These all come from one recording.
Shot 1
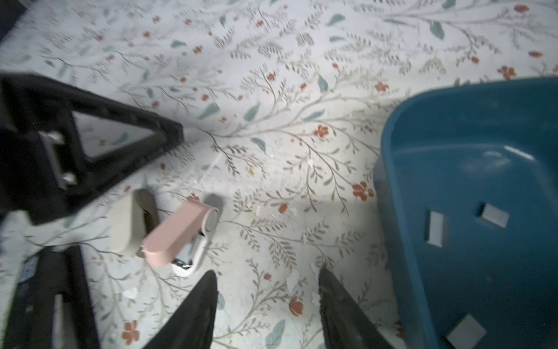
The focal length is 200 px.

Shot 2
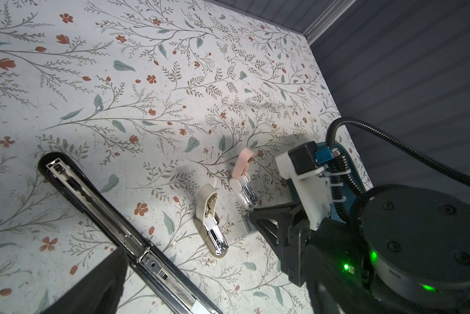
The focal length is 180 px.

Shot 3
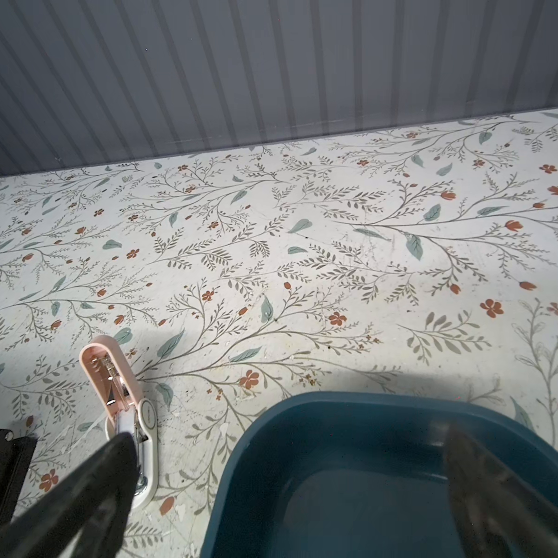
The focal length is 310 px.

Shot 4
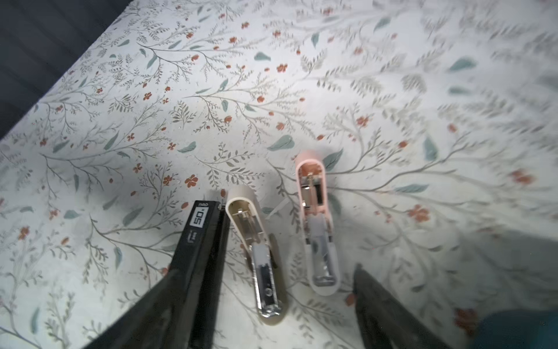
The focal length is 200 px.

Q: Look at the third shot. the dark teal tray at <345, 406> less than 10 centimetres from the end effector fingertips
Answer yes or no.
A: yes
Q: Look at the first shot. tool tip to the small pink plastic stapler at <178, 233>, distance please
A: approx. 9.7 centimetres
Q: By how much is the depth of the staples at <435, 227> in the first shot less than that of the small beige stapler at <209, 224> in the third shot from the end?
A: 8.5 centimetres
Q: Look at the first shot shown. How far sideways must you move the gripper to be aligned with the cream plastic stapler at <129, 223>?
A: left by 12.6 centimetres
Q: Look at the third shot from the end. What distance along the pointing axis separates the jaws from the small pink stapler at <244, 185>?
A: approx. 18.7 centimetres
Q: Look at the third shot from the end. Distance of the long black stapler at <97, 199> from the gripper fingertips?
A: approx. 16.4 centimetres
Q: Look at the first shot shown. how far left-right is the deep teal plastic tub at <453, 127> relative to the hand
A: right by 16.3 centimetres
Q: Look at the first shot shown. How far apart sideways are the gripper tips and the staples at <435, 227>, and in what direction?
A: right by 14.4 centimetres
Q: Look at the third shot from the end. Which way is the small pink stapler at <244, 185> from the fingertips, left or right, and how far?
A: right by 5.2 centimetres
